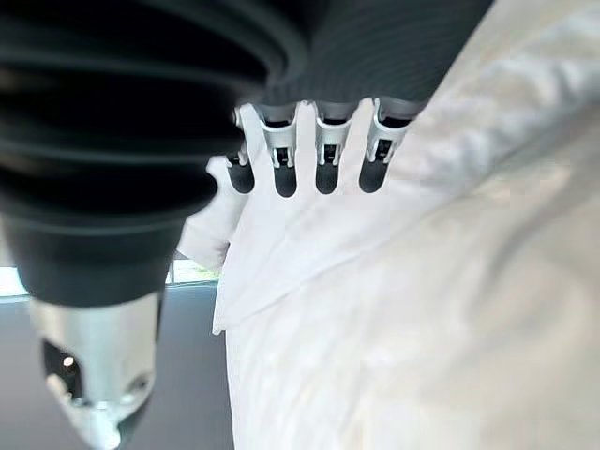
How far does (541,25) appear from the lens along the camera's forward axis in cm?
15.7

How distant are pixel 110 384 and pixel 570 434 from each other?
0.604 ft

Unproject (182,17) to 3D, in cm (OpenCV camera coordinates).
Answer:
(-1.5, -3.3, 4.4)

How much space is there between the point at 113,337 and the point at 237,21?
8.1cm

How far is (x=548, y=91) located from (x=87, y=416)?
0.826 feet

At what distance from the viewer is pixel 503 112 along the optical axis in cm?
17.0

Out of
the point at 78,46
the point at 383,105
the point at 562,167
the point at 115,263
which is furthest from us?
the point at 562,167

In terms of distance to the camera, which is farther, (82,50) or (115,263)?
(115,263)

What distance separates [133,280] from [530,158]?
0.681ft

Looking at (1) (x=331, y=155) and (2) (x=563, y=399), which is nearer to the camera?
(2) (x=563, y=399)

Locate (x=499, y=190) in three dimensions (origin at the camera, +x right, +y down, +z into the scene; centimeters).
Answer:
(12.8, -2.9, 17.9)

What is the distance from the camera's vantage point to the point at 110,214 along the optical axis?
55 mm

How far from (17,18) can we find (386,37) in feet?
0.215

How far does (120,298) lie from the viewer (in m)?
0.072

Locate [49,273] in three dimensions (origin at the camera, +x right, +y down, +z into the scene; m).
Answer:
(-0.051, 0.007, 0.065)

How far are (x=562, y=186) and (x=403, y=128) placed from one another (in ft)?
0.323

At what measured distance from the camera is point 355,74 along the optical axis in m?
0.076

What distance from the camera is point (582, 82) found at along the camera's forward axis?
0.477 feet

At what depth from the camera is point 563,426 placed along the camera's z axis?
0.127 metres

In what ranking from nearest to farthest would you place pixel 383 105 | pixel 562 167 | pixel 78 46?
1. pixel 78 46
2. pixel 383 105
3. pixel 562 167

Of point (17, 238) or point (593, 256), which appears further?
point (593, 256)

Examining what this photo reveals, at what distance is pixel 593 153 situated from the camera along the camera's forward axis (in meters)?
0.138

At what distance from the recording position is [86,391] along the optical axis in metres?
0.090
